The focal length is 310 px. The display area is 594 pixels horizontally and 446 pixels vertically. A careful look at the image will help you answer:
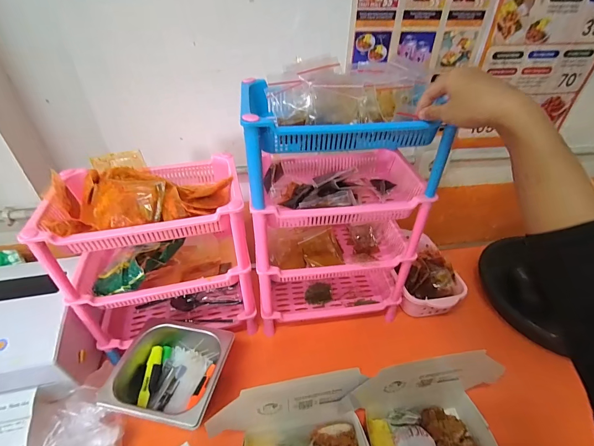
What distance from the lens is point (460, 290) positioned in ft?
2.287

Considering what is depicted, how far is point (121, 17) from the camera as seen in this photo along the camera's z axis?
0.565 m

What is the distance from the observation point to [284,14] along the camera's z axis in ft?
1.930

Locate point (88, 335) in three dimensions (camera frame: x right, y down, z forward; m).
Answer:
(-0.381, 0.206, 0.570)

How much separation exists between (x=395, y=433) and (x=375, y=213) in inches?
14.24

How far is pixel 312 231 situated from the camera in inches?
25.34

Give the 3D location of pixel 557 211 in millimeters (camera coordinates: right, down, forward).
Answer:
(250, -11, 299)

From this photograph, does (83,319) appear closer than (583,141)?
Yes

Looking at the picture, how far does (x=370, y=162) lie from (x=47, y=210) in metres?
0.581

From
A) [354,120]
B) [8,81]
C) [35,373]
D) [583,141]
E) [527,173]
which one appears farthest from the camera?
[583,141]

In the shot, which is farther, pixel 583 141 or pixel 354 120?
pixel 583 141

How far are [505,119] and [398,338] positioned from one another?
0.577m

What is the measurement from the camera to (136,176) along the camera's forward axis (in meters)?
0.537

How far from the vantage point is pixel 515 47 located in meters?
0.678

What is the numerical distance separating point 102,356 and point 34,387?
0.108 meters

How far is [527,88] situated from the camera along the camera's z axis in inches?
29.37

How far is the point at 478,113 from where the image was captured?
333 mm

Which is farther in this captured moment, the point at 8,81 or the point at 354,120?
the point at 8,81

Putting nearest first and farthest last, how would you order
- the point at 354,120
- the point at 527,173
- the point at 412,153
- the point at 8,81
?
the point at 527,173 → the point at 354,120 → the point at 8,81 → the point at 412,153

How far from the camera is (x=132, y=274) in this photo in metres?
0.520

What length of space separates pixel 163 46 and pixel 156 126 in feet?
0.560

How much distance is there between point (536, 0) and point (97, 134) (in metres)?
0.958

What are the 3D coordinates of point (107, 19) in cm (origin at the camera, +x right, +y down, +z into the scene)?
(-34.4, -36.8, 56.4)
